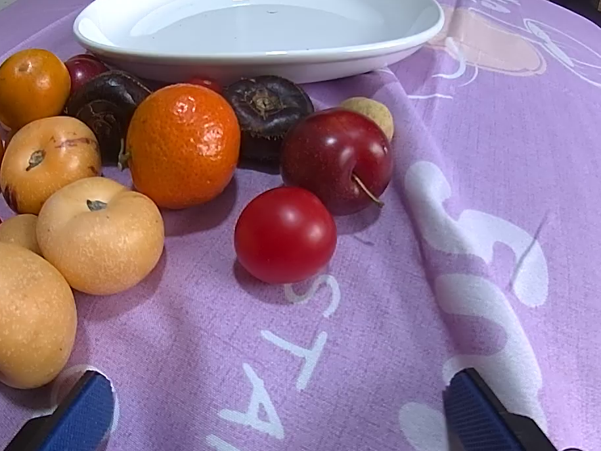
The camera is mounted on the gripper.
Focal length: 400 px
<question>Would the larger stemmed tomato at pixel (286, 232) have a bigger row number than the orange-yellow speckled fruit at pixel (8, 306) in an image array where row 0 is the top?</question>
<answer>no</answer>
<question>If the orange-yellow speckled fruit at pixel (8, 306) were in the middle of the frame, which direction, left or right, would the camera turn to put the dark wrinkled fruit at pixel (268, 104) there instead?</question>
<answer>right</answer>
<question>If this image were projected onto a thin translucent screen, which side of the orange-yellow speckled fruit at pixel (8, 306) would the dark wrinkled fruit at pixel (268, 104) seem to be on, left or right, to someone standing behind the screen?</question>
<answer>left</answer>
